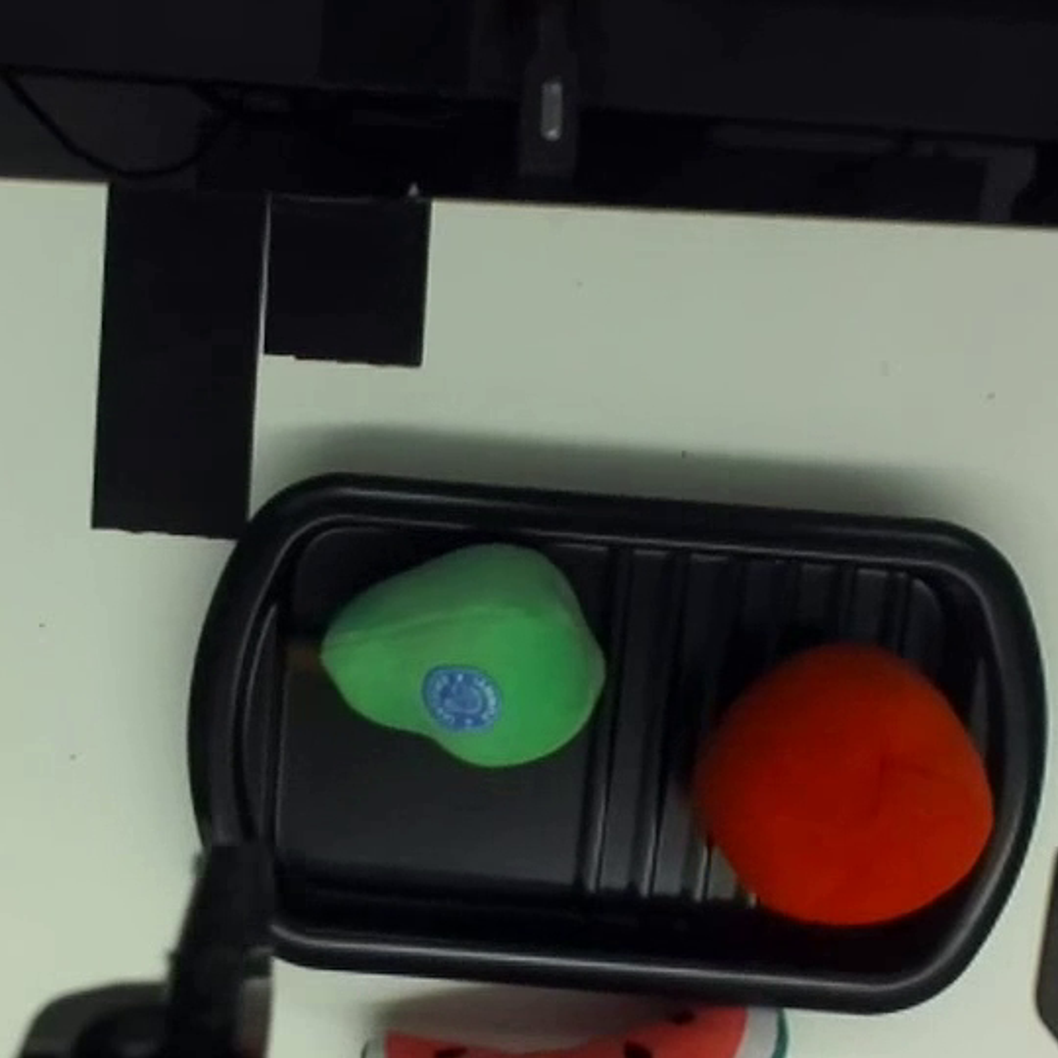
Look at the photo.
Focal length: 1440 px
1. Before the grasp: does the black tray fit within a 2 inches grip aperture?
no
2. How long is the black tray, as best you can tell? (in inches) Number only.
10.1
